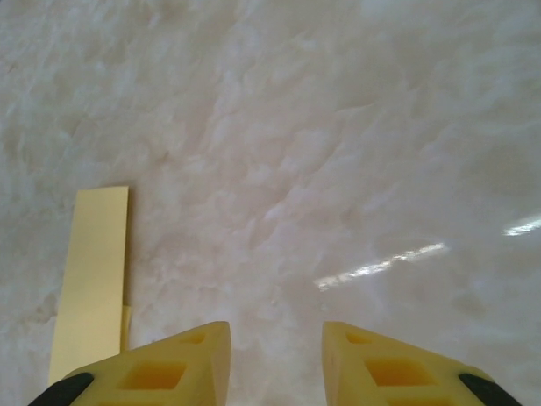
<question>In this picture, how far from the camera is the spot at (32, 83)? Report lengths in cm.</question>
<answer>39.9</answer>
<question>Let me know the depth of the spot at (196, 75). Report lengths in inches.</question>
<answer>11.0</answer>
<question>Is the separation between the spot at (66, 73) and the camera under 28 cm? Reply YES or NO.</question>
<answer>NO</answer>
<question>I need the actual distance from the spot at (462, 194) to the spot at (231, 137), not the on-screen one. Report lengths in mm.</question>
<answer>158</answer>
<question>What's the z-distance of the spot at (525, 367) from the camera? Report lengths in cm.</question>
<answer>16.2</answer>
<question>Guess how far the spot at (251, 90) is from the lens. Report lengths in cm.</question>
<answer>25.2</answer>
